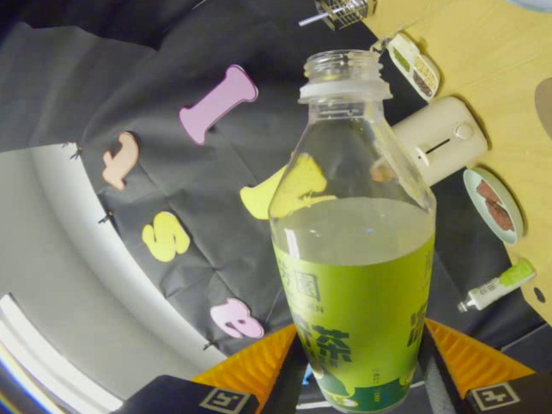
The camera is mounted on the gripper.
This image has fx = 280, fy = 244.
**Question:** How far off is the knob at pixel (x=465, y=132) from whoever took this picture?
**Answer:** Roughly 36.9 cm.

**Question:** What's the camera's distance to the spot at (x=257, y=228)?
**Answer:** Maybe 93.6 cm.

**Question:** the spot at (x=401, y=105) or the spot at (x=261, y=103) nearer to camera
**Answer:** The spot at (x=401, y=105) is closer to the camera.

